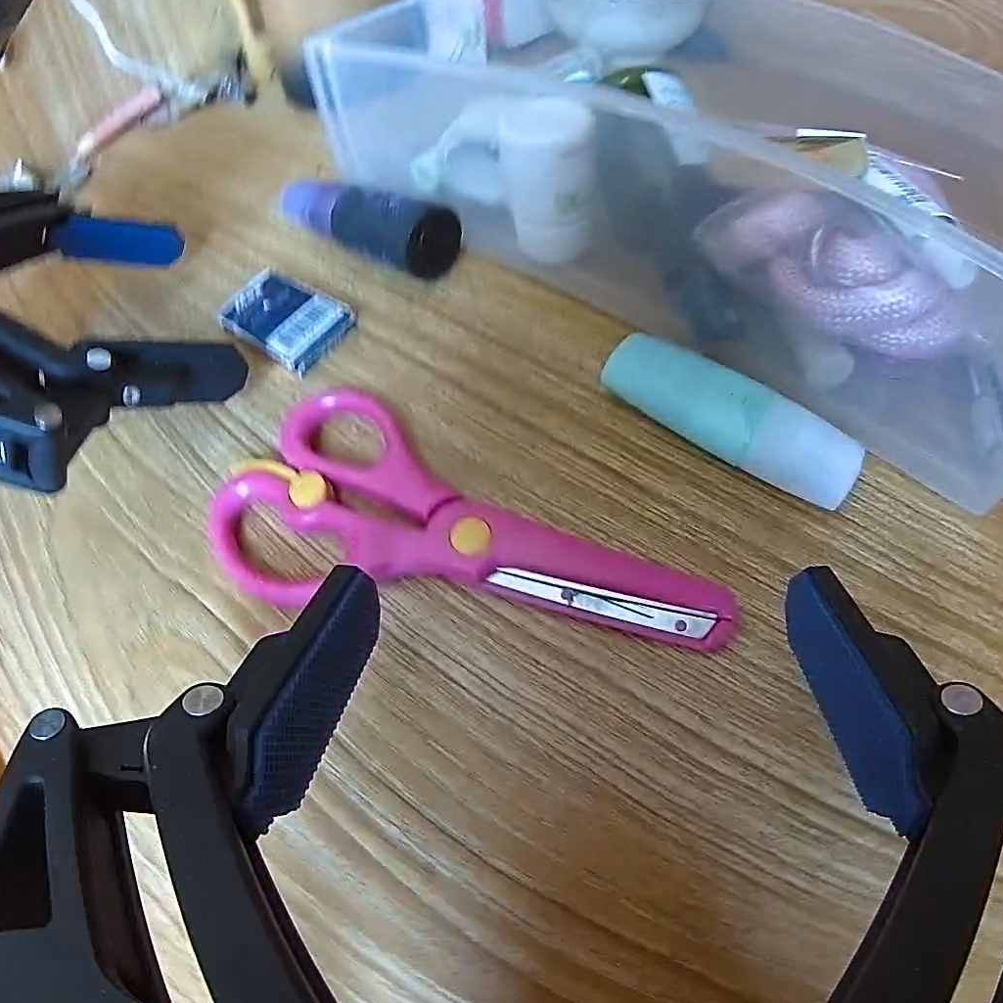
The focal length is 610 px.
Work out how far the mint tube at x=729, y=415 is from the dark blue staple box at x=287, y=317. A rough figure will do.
Close to 14 centimetres.

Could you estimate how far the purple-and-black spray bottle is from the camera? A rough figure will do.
I'd estimate 18 centimetres.

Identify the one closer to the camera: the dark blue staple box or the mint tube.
The mint tube is closer to the camera.

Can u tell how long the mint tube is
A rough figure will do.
Looks like 7 centimetres.

